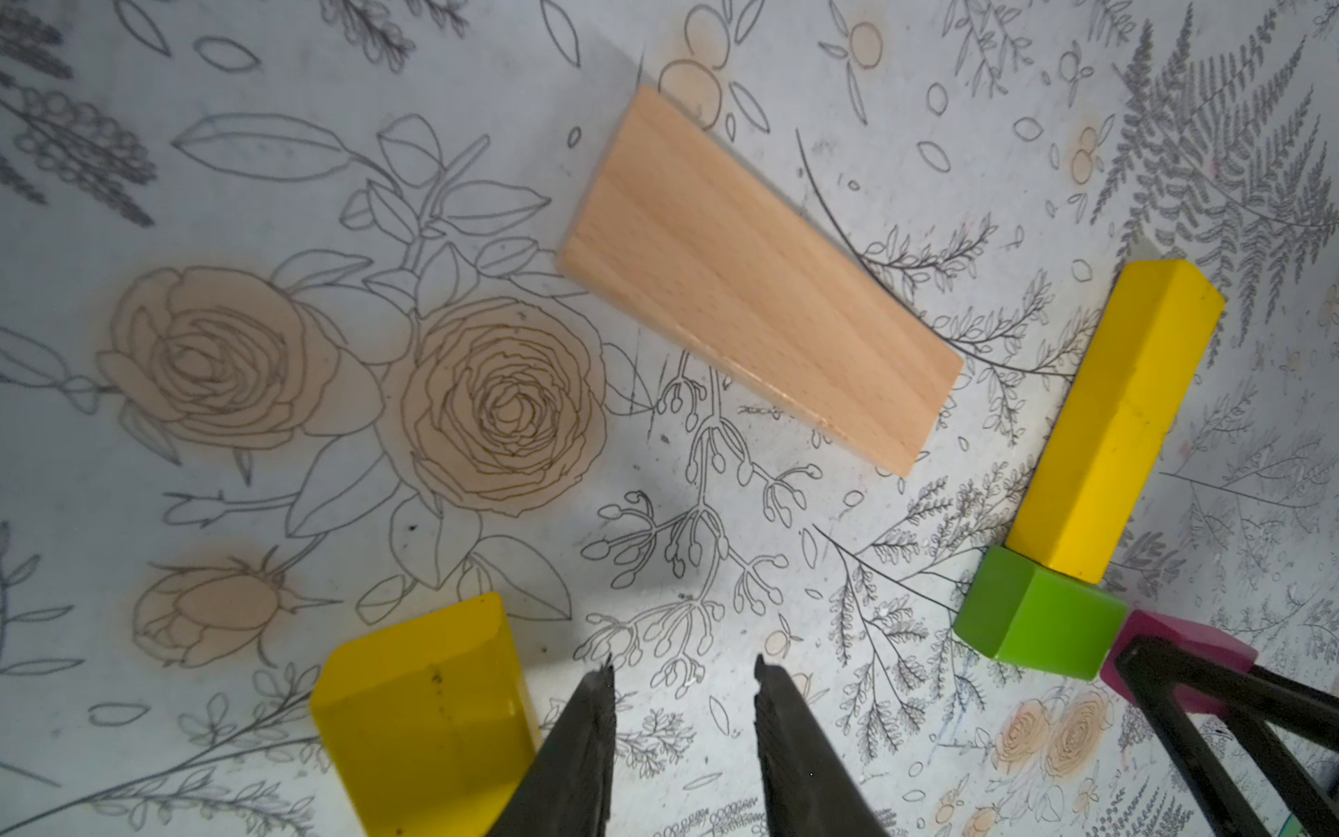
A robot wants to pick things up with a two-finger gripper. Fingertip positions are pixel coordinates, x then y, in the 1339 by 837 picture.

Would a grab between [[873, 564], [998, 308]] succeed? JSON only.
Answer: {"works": false, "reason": "misses"}

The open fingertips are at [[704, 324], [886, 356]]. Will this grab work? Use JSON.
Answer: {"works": false, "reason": "too_narrow"}

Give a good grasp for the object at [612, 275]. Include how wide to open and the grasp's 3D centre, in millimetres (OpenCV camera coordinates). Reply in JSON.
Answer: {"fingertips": [[716, 435], [829, 200]], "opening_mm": 53, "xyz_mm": [21, -20, 101]}

